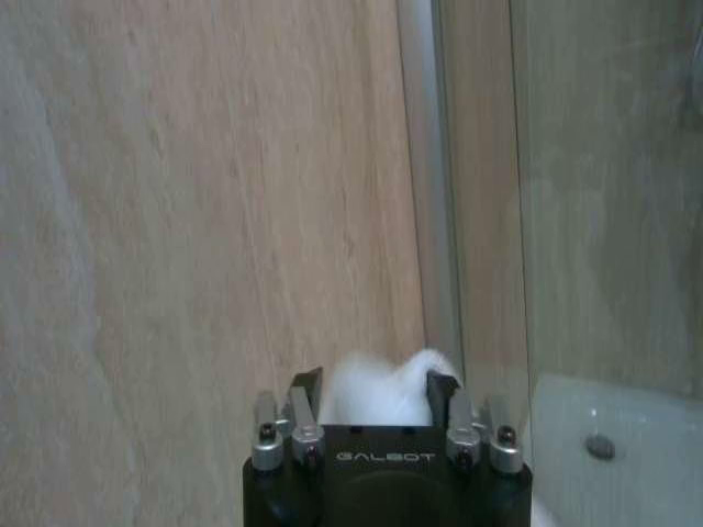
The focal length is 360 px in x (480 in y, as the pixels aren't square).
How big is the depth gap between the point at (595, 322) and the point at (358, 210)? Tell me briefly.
Just about 15.0 cm.
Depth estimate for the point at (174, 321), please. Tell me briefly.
Close to 19.0 cm.
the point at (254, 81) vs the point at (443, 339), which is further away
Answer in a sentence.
The point at (443, 339) is further away.
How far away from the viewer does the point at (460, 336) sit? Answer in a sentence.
Its depth is about 42.8 cm.
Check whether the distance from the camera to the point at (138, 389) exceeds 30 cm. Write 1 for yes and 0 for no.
0
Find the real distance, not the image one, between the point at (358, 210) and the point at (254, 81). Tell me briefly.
Roughly 12.5 cm in a straight line.
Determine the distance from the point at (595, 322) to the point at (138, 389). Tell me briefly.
Looks like 51.7 cm.
